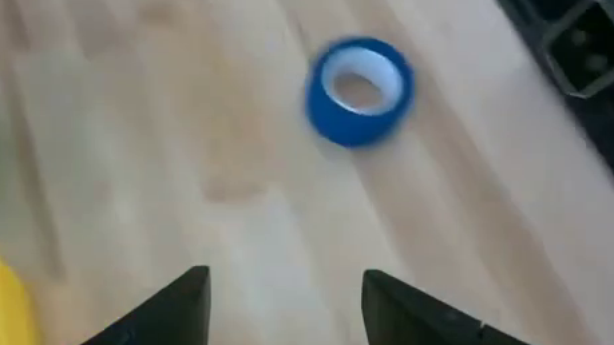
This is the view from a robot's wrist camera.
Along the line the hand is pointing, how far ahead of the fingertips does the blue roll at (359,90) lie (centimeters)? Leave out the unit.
18.9

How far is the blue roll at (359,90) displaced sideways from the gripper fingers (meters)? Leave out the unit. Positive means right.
+0.061

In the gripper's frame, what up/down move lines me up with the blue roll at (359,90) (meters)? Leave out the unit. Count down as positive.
-0.033

